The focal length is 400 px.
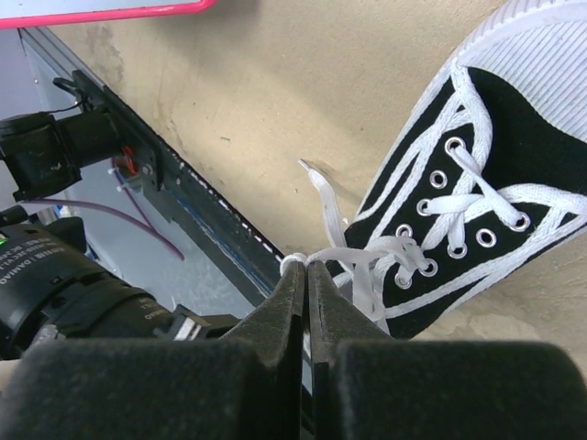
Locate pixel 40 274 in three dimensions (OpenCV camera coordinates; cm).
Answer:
(-11.0, 2.4, 17.6)

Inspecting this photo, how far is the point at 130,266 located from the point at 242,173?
53.7 cm

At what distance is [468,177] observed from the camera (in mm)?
164

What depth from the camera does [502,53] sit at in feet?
0.461

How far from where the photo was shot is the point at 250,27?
0.934 feet

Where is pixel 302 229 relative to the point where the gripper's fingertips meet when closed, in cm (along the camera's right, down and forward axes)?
(0.3, -0.9, 20.2)

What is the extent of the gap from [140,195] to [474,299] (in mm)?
488

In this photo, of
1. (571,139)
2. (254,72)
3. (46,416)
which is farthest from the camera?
(254,72)

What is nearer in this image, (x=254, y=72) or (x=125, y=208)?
(x=254, y=72)

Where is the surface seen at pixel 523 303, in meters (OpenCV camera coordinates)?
(0.134, 0.049, 0.225)

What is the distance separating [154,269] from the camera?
71.0 centimetres

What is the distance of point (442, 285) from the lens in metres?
0.180

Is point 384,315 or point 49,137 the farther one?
point 49,137

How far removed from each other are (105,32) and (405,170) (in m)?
0.413

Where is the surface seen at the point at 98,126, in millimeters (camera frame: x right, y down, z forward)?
(-239, -114, 498)

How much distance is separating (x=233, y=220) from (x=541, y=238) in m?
0.321

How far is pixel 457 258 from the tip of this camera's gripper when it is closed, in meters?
0.072

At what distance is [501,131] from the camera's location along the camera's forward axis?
0.152 m

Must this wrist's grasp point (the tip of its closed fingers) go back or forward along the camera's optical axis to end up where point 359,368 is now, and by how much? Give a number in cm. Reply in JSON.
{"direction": "back", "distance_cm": 11.6}

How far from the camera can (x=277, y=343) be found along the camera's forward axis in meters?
0.075

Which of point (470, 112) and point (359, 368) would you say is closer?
point (359, 368)

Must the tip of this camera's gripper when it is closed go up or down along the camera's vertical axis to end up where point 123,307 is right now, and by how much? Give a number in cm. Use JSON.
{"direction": "down", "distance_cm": 2.0}

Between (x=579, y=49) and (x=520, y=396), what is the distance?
13.7 cm

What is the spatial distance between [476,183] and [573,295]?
0.317ft

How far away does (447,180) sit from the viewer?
6.73 inches

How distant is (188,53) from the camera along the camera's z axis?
355mm

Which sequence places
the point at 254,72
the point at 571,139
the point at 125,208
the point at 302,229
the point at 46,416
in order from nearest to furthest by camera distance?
the point at 46,416, the point at 571,139, the point at 254,72, the point at 302,229, the point at 125,208
